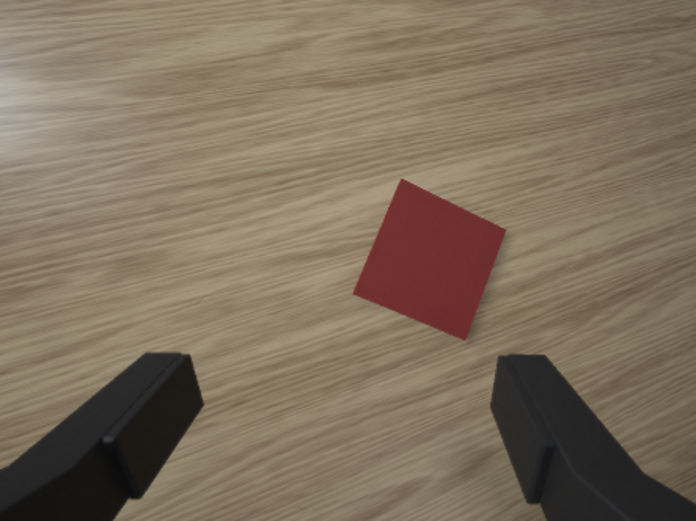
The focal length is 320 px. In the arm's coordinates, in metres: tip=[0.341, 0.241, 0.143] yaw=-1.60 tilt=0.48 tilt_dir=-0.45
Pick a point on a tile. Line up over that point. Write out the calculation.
Tile: pixel (431, 261)
Going straight down, the gripper lands at: (330, 330)
Gap right in the picture ≈ 0.051 m
Gap up in the picture ≈ 0.035 m
Picture right, in the arm's axes = (cos(yaw), sin(yaw)) = (cos(-1.60), sin(-1.60)) = (-0.029, -1.000)
Picture up, in the arm's axes = (-sin(yaw), cos(yaw)) = (1.000, -0.029)
Move = gap right × picture right + gap up × picture up = 0.051 × (-0.029, -1.000) + 0.035 × (1.000, -0.029) = (0.034, -0.052) m
Target = tip + move = (0.341, 0.241) + (0.034, -0.052) = (0.375, 0.189) m
Length of the move = √(0.034² + (-0.052)²) = 0.062 m
Lined up to begin with (within 0.02 m)? 0.062 ≥ 0.02, so no
